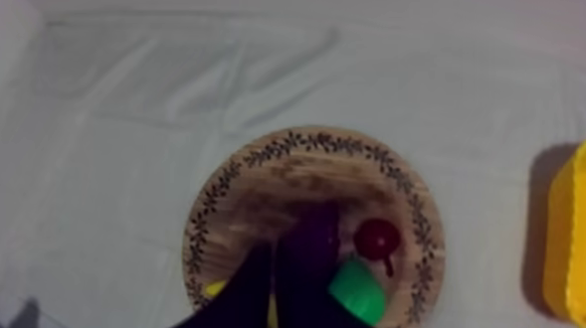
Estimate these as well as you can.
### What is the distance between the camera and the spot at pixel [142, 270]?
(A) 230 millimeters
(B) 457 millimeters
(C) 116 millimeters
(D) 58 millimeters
(B)

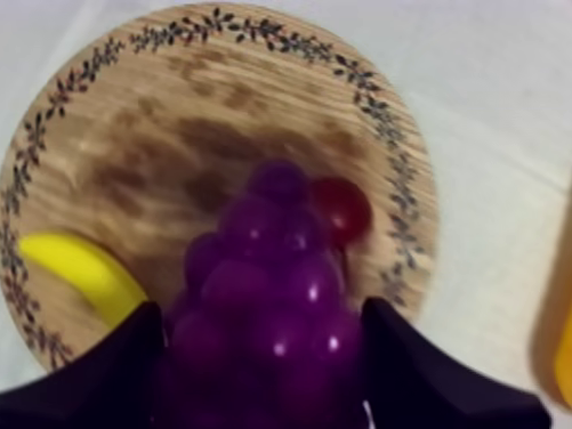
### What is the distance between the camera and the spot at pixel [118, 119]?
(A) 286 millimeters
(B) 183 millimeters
(A)

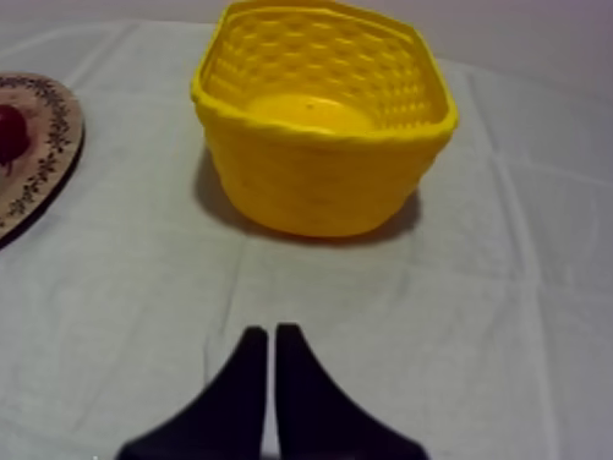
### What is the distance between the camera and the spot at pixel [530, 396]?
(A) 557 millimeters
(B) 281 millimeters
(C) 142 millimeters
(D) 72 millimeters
(B)

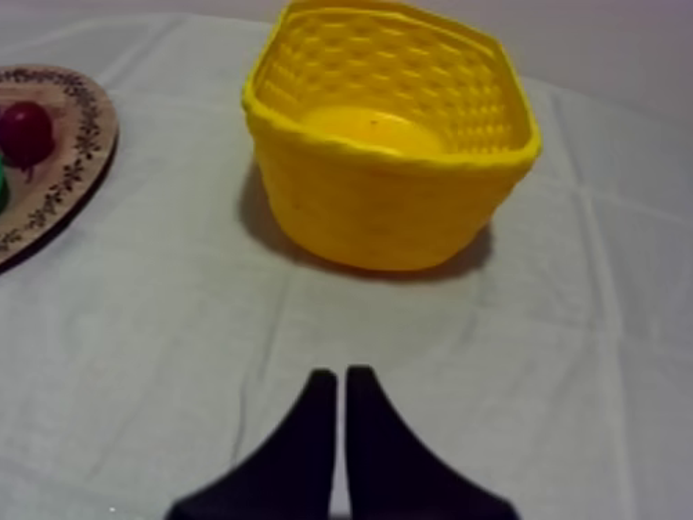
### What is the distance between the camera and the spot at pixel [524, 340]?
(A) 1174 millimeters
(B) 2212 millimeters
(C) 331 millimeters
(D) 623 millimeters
(C)

